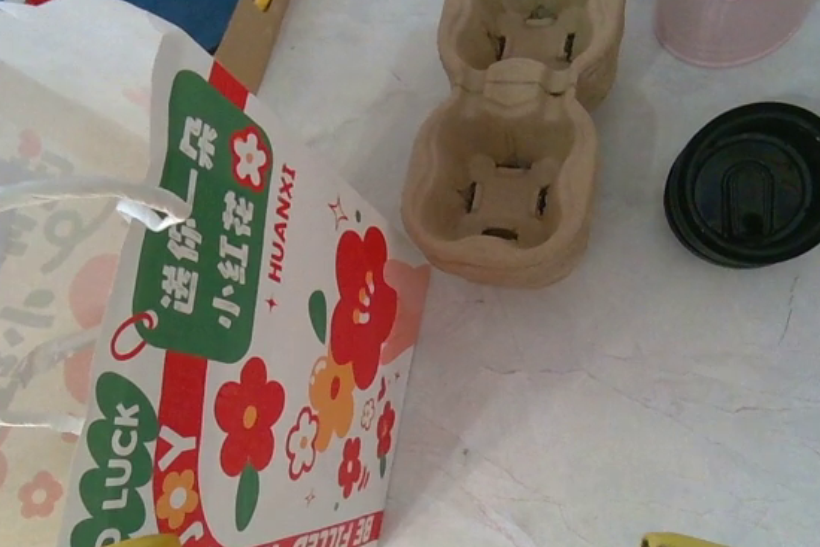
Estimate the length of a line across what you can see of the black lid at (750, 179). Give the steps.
Physical span ≈ 9.0 cm
Edges: (700, 129), (816, 245)
Span in pixels = √((816 - 700)² + (245 - 129)²) = 164 px
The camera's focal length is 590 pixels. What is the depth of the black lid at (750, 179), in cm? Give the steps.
Depth = focal length · physical span / span in pixels = 590 · 9.0 / 164 = 32.4 cm
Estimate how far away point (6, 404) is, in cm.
26.8
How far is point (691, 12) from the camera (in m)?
0.357
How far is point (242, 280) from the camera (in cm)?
22.4
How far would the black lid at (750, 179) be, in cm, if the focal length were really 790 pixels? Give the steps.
Depth = focal length · physical span / span in pixels = 790 · 9.0 / 164 = 43.4 cm
